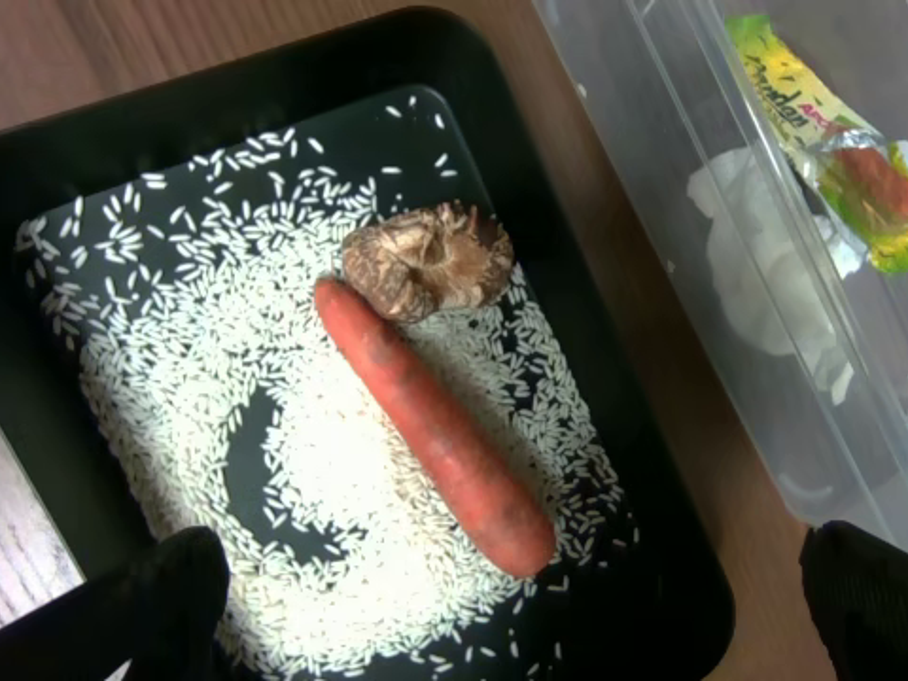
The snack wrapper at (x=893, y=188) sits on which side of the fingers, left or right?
I'd say right.
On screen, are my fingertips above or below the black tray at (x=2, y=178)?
The fingertips appear below the black tray at (x=2, y=178) in the picture.
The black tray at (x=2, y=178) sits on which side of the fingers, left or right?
I'd say left.
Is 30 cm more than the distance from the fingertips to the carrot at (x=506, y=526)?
yes
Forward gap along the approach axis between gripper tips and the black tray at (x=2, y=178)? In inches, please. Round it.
Roughly 5 in.
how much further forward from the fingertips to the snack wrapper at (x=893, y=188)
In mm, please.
It's 162 mm.
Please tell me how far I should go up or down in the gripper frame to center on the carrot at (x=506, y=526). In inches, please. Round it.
You'd move 3 in down.
